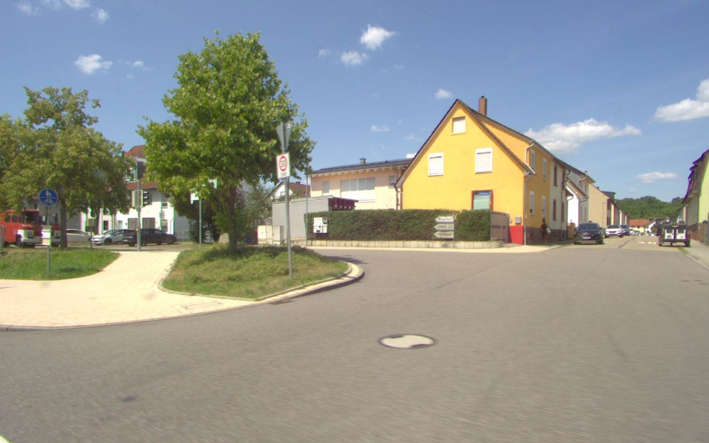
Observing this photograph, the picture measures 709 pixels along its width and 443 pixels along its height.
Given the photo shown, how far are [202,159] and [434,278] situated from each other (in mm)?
9414

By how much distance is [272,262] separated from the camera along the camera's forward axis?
40.5 feet

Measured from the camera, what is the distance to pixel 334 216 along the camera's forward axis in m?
28.1

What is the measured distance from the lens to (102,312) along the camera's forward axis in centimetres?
839

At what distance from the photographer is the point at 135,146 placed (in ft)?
183

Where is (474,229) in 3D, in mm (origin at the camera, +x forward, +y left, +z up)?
(23486, -6851, -439)

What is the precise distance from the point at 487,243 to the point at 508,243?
12.0 feet

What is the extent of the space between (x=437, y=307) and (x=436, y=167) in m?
23.5

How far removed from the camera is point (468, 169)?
2855cm

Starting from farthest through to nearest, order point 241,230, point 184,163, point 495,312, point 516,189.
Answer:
point 516,189 > point 241,230 > point 184,163 > point 495,312

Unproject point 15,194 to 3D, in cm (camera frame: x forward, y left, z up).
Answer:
(2102, 1722, 132)

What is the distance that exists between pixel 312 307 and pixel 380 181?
94.0ft

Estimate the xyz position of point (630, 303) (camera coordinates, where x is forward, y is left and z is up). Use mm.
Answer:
(7743, -5228, -1494)

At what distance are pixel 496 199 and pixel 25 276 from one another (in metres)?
24.9

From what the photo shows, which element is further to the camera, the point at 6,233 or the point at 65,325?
the point at 6,233

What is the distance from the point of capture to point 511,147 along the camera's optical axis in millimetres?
27995

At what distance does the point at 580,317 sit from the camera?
6.53 m

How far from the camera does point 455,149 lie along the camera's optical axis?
29.2 metres

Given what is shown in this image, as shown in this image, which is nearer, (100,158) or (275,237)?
(100,158)

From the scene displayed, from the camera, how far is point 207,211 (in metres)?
31.6

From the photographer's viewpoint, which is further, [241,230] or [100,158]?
[100,158]

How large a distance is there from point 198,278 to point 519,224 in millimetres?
21197

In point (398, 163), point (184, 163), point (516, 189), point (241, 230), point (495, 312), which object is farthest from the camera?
point (398, 163)
